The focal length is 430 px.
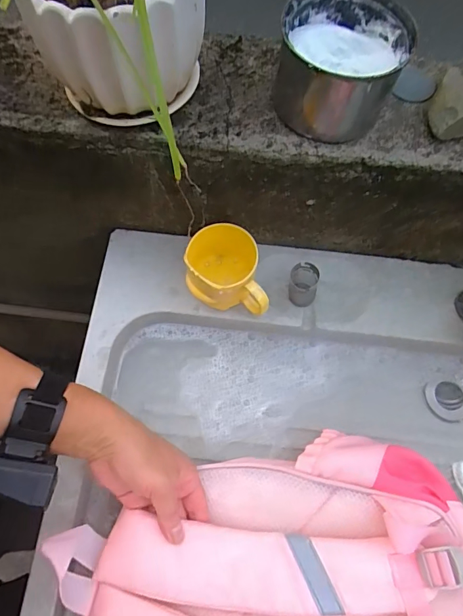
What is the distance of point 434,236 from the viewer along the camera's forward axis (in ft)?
1.533

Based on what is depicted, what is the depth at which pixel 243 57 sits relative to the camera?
402 millimetres

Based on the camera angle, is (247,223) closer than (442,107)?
No

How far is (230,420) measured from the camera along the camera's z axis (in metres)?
0.483

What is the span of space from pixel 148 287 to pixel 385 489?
0.318 metres

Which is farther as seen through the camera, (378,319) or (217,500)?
(378,319)

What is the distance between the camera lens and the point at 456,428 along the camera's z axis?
503 mm

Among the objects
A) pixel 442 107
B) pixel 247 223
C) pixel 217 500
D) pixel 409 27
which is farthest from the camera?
pixel 247 223

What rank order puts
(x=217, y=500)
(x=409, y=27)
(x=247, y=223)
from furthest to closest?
(x=247, y=223), (x=217, y=500), (x=409, y=27)

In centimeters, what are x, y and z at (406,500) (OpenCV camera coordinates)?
(16.4, 18.1, 41.1)

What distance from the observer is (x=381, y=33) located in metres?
0.356

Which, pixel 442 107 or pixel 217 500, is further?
pixel 217 500

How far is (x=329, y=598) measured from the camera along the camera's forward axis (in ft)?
1.253

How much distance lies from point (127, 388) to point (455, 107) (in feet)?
1.372

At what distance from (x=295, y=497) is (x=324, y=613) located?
9.2cm

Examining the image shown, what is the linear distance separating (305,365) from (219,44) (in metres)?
0.345

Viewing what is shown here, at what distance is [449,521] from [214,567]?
0.723 ft

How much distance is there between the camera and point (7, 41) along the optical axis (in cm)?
40.2

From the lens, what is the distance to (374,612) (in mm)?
379

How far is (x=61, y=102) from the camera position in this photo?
382mm

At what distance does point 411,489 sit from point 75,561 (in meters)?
0.310

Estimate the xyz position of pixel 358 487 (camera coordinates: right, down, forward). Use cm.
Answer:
(12.1, 17.0, 41.7)

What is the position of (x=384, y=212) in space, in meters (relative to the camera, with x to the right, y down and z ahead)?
(0.154, -0.096, 0.434)
